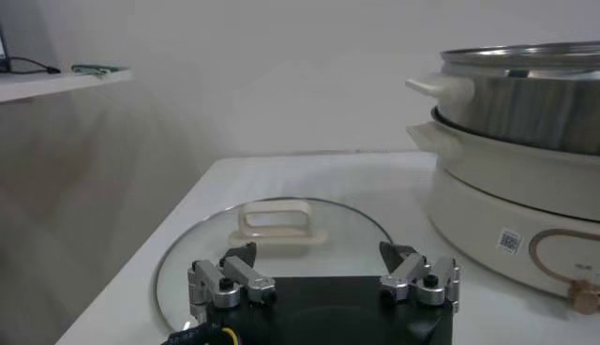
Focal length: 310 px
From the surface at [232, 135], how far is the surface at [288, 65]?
Roughly 20.0 cm in a straight line.
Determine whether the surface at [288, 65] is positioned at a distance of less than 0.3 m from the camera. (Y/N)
N.
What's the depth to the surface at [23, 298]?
Estimated at 92.9 cm.
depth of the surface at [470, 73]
Its depth is about 29.1 cm.
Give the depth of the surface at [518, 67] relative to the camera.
Approximately 24.9 cm.
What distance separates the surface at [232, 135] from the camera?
Approximately 70.4 cm.
